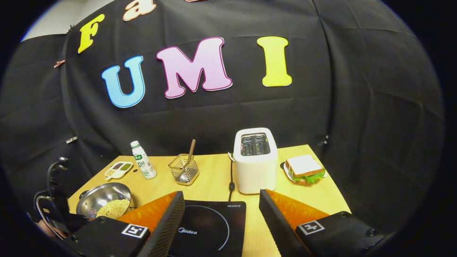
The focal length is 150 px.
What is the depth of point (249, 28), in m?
0.628
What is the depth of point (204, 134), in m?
0.857
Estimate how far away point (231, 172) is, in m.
0.581
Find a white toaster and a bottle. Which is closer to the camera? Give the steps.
White toaster: pixel (255, 150), depth ~ 43.2 cm
Bottle: pixel (142, 161), depth ~ 56.7 cm
Compare the depths: 43.2 < 56.7
Answer: white toaster
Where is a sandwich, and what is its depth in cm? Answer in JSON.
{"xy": [304, 169], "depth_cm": 42.3}
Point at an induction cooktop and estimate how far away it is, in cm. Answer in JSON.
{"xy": [205, 223], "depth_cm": 31.0}
